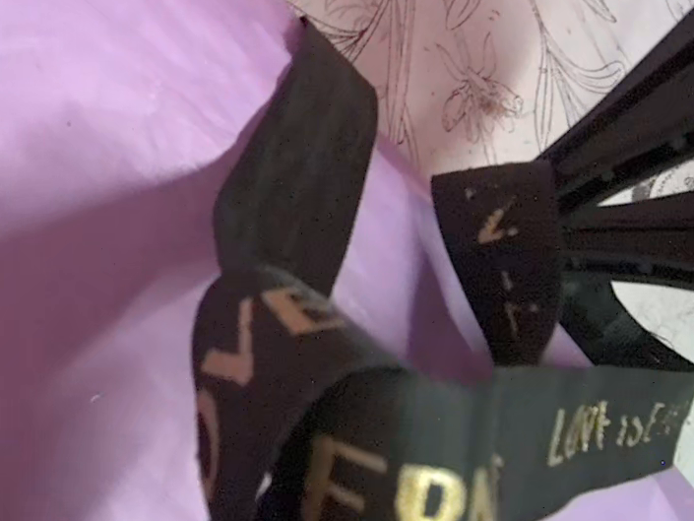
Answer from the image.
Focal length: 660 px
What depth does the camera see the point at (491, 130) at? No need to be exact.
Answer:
24 centimetres, roughly.
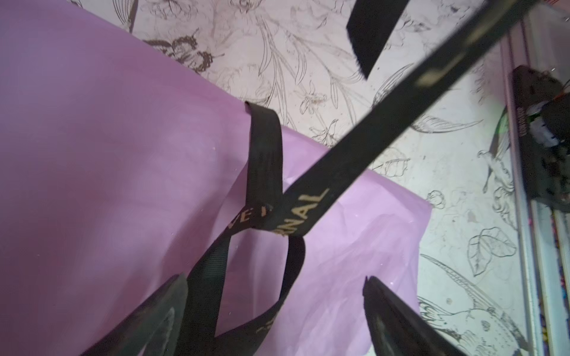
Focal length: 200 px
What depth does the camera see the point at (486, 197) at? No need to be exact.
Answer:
23 centimetres, roughly.
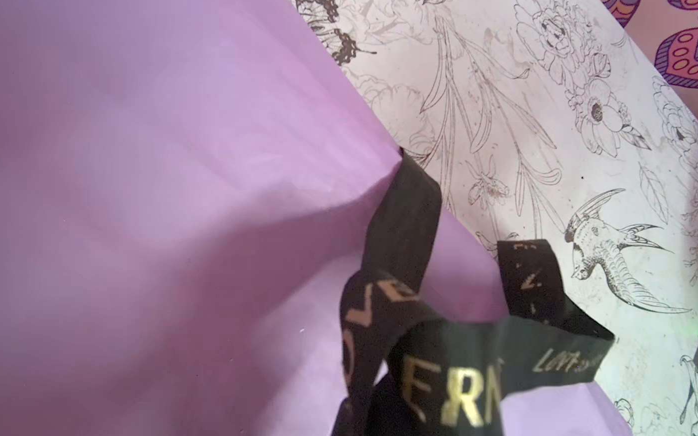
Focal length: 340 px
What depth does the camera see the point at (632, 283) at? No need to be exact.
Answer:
26 centimetres, roughly.
